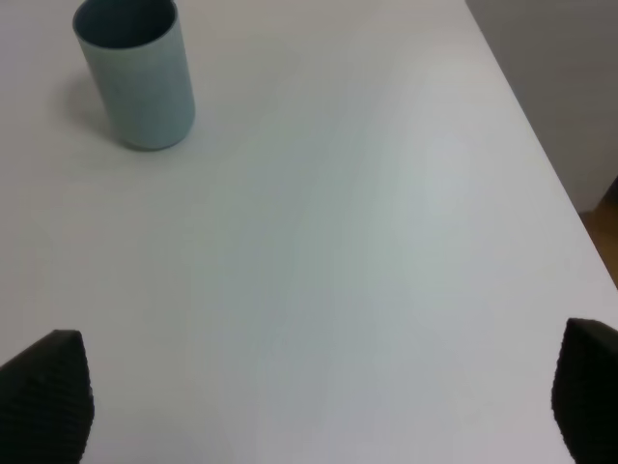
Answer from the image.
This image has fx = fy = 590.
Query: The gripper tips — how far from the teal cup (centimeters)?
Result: Roughly 39.8 cm
